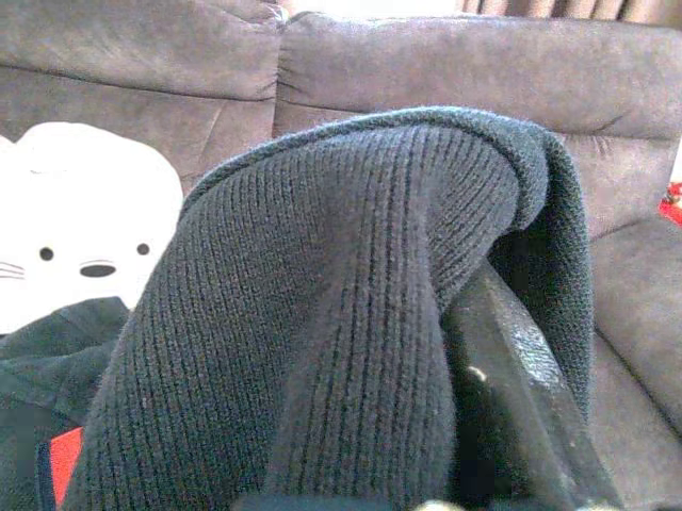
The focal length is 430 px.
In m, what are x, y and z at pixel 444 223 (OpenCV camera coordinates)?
(0.014, -0.004, 0.063)

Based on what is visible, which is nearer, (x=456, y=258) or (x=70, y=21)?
(x=456, y=258)

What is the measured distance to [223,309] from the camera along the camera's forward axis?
0.069 metres

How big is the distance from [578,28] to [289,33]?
1.850 ft

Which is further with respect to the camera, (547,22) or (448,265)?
(547,22)

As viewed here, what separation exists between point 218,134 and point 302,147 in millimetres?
839

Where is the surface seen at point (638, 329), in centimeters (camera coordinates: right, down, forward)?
(49.0, 13.5, 72.3)

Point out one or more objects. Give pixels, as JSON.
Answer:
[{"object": "knit garment", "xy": [352, 310]}]

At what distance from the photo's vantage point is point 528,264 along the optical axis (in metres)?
0.089

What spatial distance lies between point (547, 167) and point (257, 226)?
0.051m

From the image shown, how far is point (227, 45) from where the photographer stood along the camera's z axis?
831mm

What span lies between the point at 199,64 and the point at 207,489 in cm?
89.5

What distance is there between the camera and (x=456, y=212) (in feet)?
0.206

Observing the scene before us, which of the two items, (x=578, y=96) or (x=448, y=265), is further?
(x=578, y=96)

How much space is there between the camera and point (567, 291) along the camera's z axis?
0.283 ft

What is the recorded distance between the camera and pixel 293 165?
7.2cm

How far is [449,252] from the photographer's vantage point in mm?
63

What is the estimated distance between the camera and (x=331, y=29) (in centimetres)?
85.2
